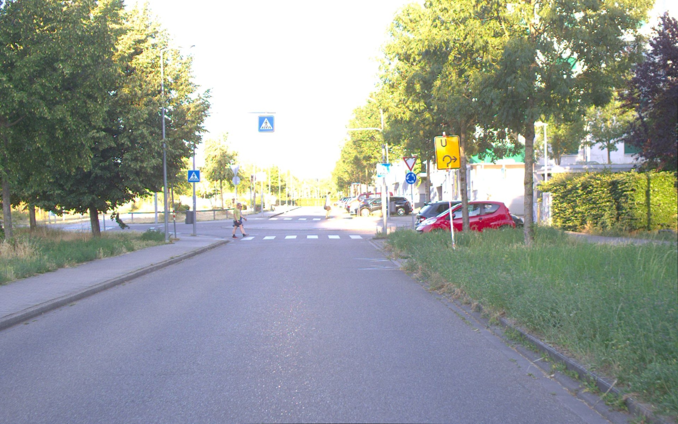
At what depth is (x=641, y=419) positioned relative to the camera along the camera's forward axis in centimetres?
814

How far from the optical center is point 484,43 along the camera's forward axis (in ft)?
83.0

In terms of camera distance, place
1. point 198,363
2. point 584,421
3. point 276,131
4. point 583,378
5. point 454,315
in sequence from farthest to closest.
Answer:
1. point 276,131
2. point 454,315
3. point 198,363
4. point 583,378
5. point 584,421

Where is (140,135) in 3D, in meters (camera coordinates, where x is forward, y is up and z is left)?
(44.49, 2.63, 7.23)

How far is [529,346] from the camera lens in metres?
12.5

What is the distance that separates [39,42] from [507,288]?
15.8 meters

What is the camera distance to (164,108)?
4384 cm

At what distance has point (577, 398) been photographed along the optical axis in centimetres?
945

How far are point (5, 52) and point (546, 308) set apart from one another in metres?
16.8

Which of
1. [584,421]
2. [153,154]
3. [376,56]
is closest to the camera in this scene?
[584,421]

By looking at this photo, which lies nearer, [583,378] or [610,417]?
[610,417]

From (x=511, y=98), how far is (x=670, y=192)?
15.2 m

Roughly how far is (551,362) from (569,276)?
506 centimetres

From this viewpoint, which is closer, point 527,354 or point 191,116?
point 527,354

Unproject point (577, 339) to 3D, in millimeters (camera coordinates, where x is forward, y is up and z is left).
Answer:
(11479, -1238, -2289)

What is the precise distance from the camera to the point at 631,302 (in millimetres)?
10965

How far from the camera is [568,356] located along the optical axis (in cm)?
1092

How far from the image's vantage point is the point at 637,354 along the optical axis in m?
9.46

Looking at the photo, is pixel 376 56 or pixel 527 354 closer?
pixel 527 354

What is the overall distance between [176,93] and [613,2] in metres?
22.3

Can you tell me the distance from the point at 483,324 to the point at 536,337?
2.84 metres

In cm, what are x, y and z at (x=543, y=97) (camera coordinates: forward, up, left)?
(2422, 219, -413)

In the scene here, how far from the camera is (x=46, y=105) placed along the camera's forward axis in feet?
85.8
